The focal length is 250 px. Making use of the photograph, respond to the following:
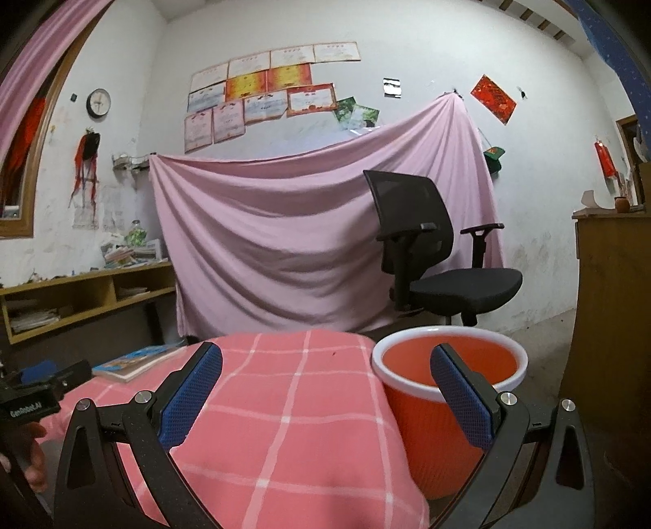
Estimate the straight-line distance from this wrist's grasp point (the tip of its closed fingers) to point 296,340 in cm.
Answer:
37.6

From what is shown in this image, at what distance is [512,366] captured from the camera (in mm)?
310

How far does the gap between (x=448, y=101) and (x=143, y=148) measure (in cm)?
198.8

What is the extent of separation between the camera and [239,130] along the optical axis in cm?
120.5

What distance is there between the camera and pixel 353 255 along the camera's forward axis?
1181mm

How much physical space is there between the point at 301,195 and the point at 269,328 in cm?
67.6

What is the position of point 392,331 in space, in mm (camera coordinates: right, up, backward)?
(369, -317, -1263)

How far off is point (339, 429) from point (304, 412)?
0.050 meters

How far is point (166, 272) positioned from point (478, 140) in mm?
1863

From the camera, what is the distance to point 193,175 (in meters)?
1.158

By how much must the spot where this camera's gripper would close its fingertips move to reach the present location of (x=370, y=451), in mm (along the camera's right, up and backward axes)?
(43, -130, -55)

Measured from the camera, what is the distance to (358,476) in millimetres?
153

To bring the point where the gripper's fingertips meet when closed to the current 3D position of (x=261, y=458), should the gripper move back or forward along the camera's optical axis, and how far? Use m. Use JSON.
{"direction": "forward", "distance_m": 0.045}

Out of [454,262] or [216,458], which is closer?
[216,458]

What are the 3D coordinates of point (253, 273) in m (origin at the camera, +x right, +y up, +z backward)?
(-0.341, -0.010, -1.196)

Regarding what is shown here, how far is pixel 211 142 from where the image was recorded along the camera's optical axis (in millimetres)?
1213

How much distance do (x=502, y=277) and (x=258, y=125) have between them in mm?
1393

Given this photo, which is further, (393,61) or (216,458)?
(393,61)

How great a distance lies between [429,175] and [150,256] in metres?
1.550

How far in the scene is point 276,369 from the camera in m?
0.368

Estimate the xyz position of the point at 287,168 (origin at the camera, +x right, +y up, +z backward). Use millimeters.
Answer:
(-176, 514, -1170)

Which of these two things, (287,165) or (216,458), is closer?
(216,458)

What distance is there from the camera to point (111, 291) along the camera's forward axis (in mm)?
715

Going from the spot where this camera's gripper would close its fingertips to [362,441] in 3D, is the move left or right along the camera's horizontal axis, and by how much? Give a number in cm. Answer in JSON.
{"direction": "right", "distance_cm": 3.7}

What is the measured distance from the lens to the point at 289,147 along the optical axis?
1208 millimetres
